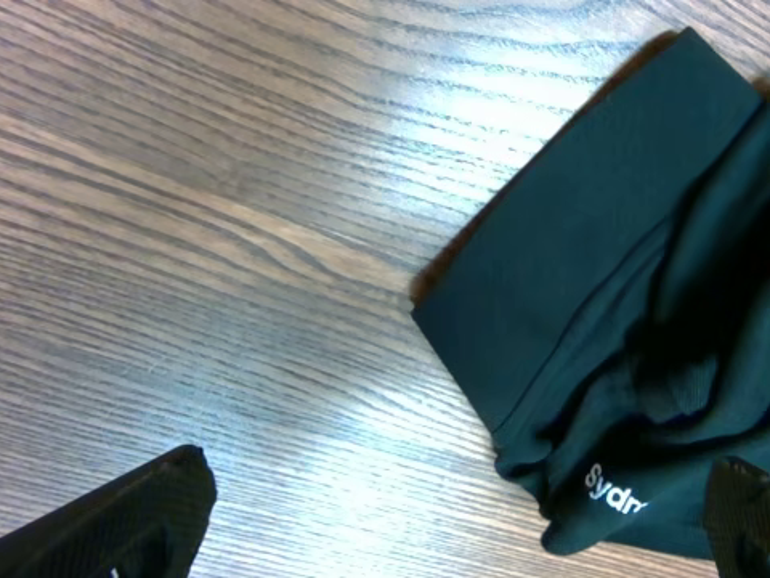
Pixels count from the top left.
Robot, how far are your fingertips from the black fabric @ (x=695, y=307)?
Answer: 145 millimeters
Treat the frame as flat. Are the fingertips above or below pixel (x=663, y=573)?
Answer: above
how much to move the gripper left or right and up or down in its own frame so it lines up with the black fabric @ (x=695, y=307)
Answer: right: 92 millimeters, down: 23 millimeters
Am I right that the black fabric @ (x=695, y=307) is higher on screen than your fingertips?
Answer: yes
